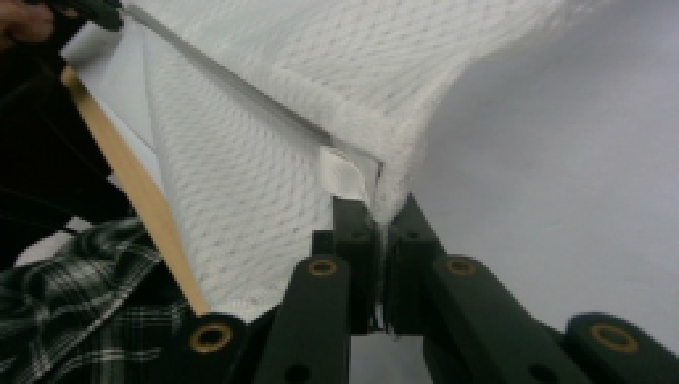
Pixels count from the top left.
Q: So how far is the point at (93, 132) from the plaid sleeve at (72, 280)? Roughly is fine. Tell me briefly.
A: Roughly 5 in.
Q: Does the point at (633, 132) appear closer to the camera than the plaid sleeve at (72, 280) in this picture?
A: Yes
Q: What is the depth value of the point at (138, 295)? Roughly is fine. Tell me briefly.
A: The point at (138, 295) sits about 11 in away.
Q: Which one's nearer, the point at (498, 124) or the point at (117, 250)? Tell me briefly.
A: The point at (498, 124), by the look of it.
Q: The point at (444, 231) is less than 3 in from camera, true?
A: No
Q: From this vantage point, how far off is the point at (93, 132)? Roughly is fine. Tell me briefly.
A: 13 in, roughly.
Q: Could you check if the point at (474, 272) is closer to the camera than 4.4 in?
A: Yes
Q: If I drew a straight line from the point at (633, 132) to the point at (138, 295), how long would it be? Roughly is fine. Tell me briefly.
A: They're about 13 in apart.
